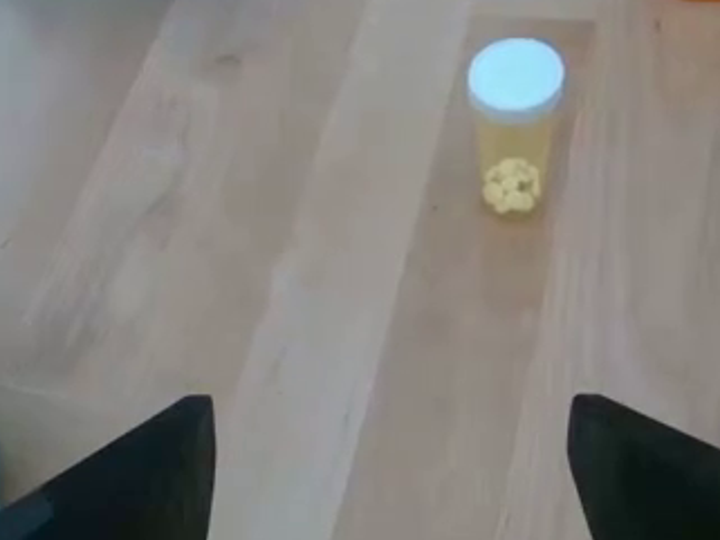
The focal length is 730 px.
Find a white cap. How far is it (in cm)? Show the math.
Position in the image: (514, 72)
Opposite edges: (469, 81), (564, 81)
Apparent size = 564 − 469 = 95 px
True size ≈ 2.6 cm
Distance = focal length × true size ÷ apparent size = 730 × 2.6 ÷ 95 = 20.0 cm
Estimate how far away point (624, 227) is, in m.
0.24
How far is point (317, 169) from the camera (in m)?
0.28
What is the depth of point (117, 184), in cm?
29.7
